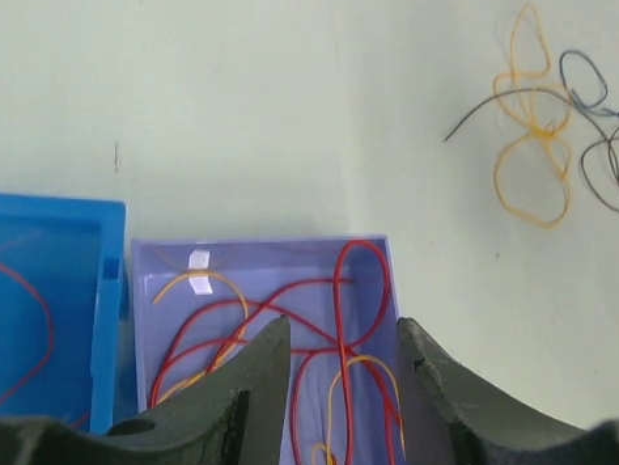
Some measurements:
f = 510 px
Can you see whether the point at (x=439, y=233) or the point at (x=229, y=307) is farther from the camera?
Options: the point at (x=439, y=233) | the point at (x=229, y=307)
the point at (x=439, y=233)
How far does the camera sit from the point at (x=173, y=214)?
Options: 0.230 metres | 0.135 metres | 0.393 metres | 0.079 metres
0.393 metres
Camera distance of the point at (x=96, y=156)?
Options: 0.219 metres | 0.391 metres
0.391 metres
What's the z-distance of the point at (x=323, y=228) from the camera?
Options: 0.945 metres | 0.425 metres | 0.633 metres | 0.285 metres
0.425 metres
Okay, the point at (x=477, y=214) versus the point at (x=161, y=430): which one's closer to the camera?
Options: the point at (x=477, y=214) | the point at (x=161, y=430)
the point at (x=161, y=430)
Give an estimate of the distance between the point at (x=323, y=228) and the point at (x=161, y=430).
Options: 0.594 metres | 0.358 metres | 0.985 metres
0.358 metres
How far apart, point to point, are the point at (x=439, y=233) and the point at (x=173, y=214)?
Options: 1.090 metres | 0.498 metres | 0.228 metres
0.228 metres
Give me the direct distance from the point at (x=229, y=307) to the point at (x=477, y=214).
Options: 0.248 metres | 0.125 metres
0.248 metres
